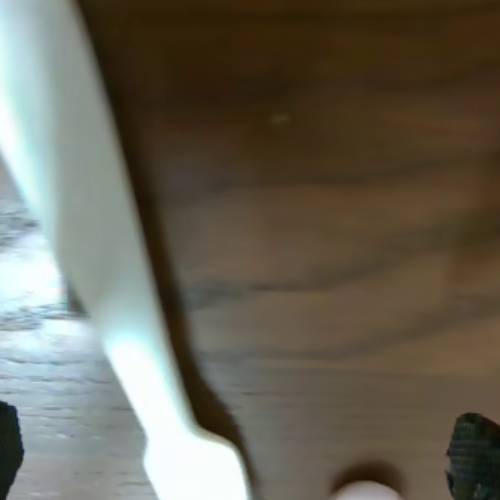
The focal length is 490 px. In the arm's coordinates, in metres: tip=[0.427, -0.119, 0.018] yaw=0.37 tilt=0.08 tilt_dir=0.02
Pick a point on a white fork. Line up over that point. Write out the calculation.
White fork: at (17, 39)
Where the gripper would land: (222, 358)
Offset right in the image ≈ -0.035 m
Offset up in the image ≈ 0.072 m
Image right, in the arm's axes = (cos(yaw), sin(yaw)) = (cos(0.37), sin(0.37)) = (0.932, 0.362)
Image up, in the arm's axes = (-sin(yaw), cos(yaw)) = (-0.362, 0.932)
Move = offset right * image right + offset up * image up = -0.035 * (0.932, 0.362) + 0.072 * (-0.362, 0.932) = (-0.059, 0.054) m
Goal = tip + move = (0.427, -0.119) + (-0.059, 0.054) = (0.368, -0.065) m
Distance to move = sqrt((-0.059)^2 + 0.054^2) = 0.080 m
Lined up before moving (within 0.02 m)? 0.080 >= 0.02, so no
